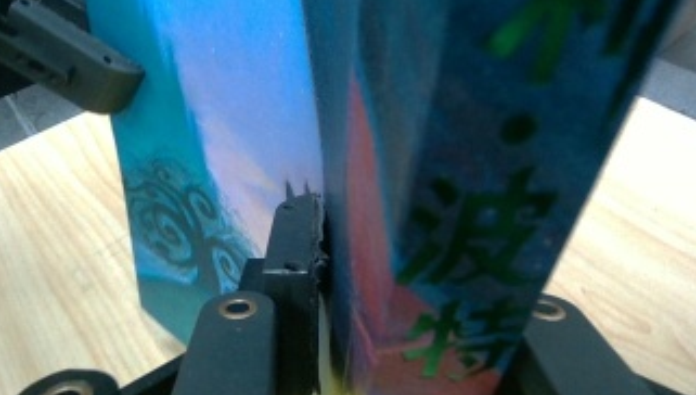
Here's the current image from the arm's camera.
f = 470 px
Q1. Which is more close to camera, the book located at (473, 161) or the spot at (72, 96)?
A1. book located at (473, 161)

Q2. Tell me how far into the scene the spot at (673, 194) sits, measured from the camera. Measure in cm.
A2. 31

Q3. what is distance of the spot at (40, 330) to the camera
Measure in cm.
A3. 25

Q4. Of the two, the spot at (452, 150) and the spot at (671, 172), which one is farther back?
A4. spot at (671, 172)

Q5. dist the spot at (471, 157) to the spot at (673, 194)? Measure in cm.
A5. 33

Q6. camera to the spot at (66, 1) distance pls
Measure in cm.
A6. 16

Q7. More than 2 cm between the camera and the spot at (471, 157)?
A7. yes

